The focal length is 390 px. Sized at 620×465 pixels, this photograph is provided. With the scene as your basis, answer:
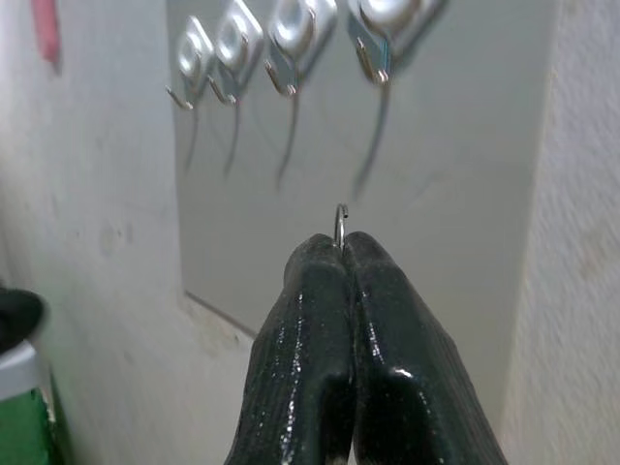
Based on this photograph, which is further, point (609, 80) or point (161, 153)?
point (161, 153)

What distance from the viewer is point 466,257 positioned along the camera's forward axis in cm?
16.5

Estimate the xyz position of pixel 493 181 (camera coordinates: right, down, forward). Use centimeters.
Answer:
(7.4, -1.9, 15.2)

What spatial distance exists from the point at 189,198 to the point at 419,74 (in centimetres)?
23.9

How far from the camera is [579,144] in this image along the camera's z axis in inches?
5.17

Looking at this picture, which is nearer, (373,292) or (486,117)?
(373,292)

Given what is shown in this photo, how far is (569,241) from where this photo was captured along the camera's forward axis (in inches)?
5.43

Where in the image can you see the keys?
(341,226)

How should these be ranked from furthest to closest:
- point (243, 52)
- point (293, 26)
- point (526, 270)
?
1. point (243, 52)
2. point (293, 26)
3. point (526, 270)

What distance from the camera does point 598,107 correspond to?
0.413 feet

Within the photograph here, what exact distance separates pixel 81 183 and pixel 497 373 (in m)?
0.65

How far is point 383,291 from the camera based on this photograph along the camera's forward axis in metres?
0.07

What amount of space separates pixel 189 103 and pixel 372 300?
0.975 feet

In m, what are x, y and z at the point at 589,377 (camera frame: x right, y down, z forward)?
(0.102, 0.052, 0.140)

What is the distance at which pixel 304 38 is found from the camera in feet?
0.67

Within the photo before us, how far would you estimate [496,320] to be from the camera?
6.31 inches

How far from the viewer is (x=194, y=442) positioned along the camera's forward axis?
16.96 inches

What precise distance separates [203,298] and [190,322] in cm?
4.9
